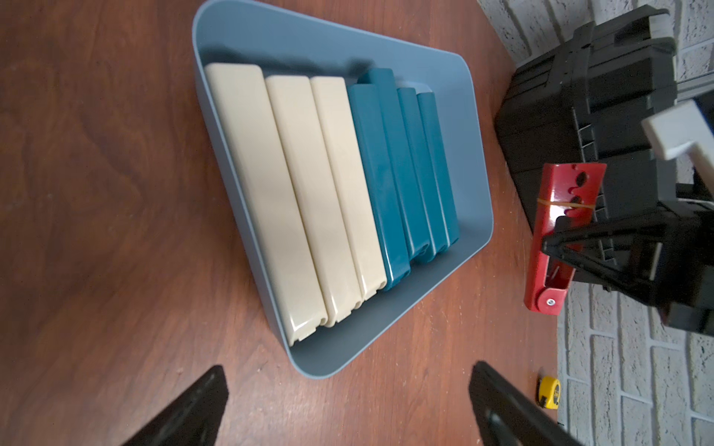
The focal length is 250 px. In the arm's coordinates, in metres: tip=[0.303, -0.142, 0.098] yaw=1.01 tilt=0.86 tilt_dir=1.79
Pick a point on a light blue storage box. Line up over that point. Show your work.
Light blue storage box: pixel (244, 31)
Spot straight below the gripper: (289, 332)
Gap right in the image ≈ -0.029 m
Gap up in the image ≈ 0.153 m
Image right, in the arm's axes = (cos(yaw), sin(yaw)) = (cos(1.01), sin(1.01)) = (0.532, 0.847)
Image up, in the arm's axes = (-sin(yaw), cos(yaw)) = (-0.847, 0.532)
Move = gap right × image right + gap up × image up = -0.029 × (0.532, 0.847) + 0.153 × (-0.847, 0.532) = (-0.145, 0.057) m
Goal = tip + move = (0.303, -0.142) + (-0.145, 0.057) = (0.158, -0.085) m
Distance to move = √((-0.145)² + 0.057²) = 0.156 m
Already lined up (within 0.02 m)? 0.156 ≥ 0.02, so no
